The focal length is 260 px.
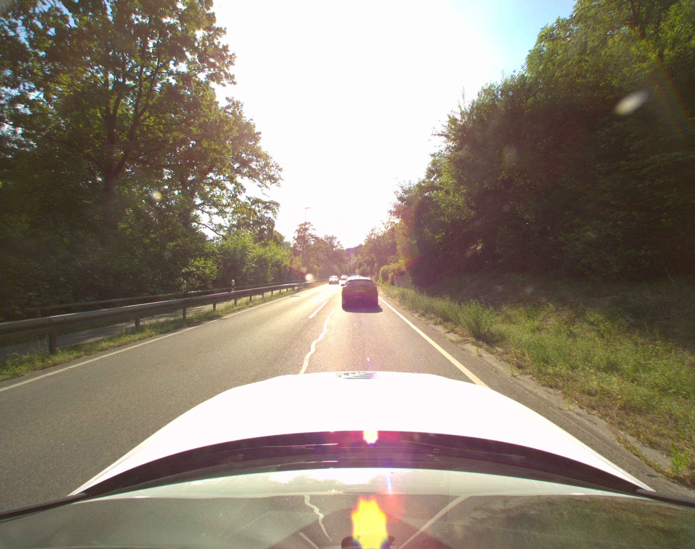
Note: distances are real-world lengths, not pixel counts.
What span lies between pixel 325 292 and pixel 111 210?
1525cm

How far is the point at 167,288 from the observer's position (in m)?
12.8

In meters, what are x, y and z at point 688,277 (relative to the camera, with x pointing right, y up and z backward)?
(6.77, -0.08, -5.23)

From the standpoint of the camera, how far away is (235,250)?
21.1 metres

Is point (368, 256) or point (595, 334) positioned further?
point (368, 256)

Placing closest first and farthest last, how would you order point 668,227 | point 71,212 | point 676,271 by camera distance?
point 668,227, point 676,271, point 71,212

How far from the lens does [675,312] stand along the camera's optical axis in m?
4.27

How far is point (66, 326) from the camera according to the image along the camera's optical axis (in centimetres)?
533

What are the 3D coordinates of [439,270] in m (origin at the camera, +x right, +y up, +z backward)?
(6.25, 0.21, -18.68)

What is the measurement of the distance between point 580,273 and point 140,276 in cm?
1700

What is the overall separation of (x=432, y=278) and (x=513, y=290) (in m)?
9.82

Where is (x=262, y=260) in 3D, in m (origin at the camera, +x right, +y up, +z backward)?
(-8.75, 1.22, -25.33)

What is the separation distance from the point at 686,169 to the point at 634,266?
355 centimetres

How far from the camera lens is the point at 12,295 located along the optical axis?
23.4 feet

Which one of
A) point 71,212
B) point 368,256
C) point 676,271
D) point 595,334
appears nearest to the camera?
point 595,334

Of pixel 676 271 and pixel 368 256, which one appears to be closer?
pixel 676 271

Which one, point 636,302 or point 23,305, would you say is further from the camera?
point 23,305

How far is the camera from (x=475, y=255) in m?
15.4

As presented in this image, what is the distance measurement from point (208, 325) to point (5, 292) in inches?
191

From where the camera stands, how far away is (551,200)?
718 centimetres

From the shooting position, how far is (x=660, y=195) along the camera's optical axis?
4.94 meters

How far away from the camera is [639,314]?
15.7 ft

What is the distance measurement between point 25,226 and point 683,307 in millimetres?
14235
